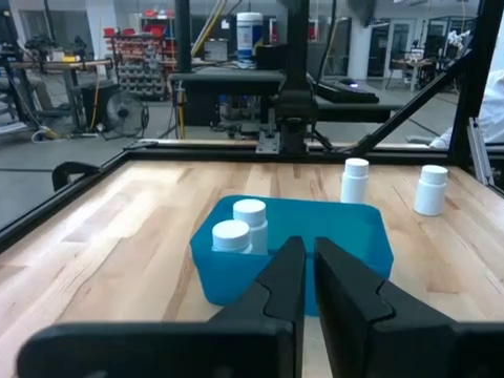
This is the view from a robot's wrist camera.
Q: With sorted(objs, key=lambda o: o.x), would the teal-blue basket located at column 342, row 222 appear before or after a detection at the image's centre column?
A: after
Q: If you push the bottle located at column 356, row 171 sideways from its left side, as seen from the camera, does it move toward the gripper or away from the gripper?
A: away from the gripper
